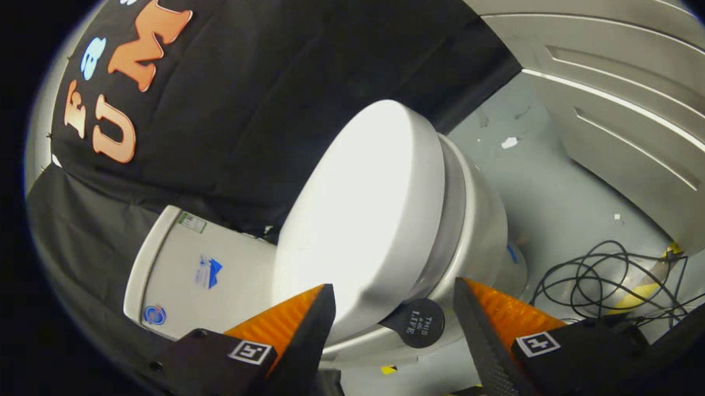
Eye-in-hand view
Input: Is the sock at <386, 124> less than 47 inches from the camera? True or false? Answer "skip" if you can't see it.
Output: skip
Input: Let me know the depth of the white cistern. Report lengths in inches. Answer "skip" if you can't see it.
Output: 17.5
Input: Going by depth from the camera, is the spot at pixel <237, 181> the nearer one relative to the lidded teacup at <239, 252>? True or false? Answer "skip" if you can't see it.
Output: skip
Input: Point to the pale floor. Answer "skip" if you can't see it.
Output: <555, 192>
